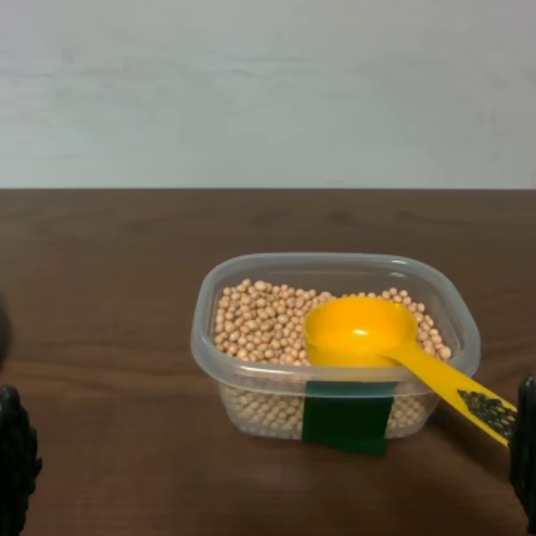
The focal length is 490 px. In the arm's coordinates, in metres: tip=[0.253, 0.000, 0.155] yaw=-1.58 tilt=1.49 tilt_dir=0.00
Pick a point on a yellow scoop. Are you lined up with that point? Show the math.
Yellow scoop: at (361, 328)
Going straight down, the gripper lands: below the image
Error right in the image ≈ 0.054 m
Error up in the image ≈ 0.164 m
Image right, in the arm's axes = (cos(yaw), sin(yaw)) = (cos(-1.58), sin(-1.58)) = (-0.009, -1.000)
Image up, in the arm's axes = (-sin(yaw), cos(yaw)) = (1.000, -0.009)
Move = error right × image right + error up × image up = 0.054 × (-0.009, -1.000) + 0.164 × (1.000, -0.009) = (0.164, -0.055) m
New position = tip + move = (0.253, 0.000) + (0.164, -0.055) = (0.417, -0.055) m
Length of the move = √(0.164² + (-0.055)²) = 0.173 m
Lined up (within 0.02 m)? 0.173 ≥ 0.02, so no
